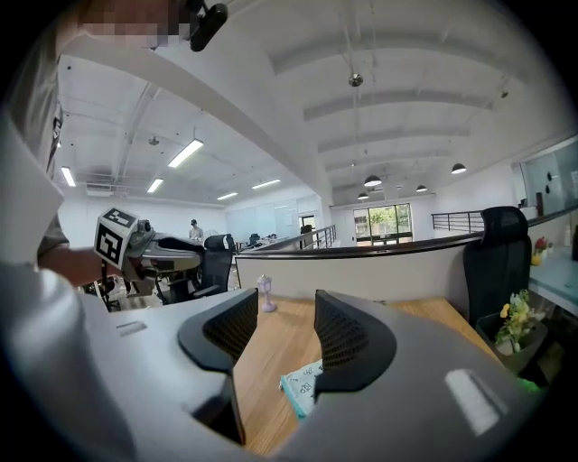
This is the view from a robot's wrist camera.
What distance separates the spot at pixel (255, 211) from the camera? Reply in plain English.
The spot at pixel (255, 211) sits 632.7cm from the camera.
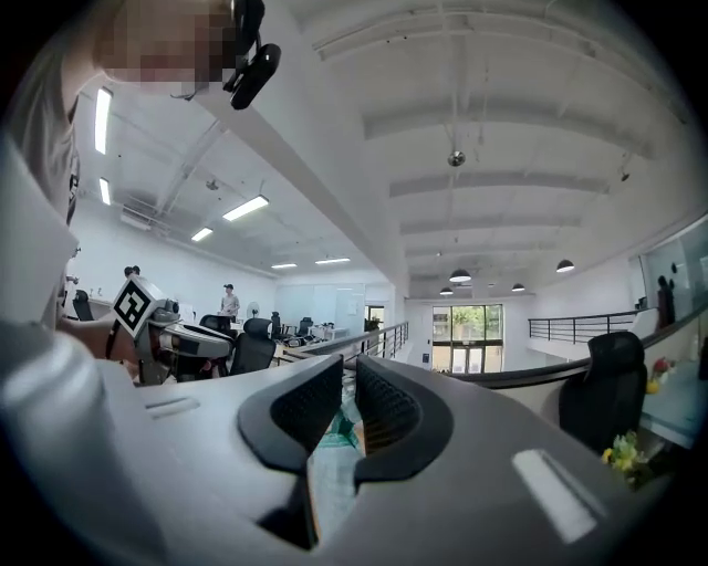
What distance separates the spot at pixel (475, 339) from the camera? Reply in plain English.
The spot at pixel (475, 339) sits 581.1cm from the camera.
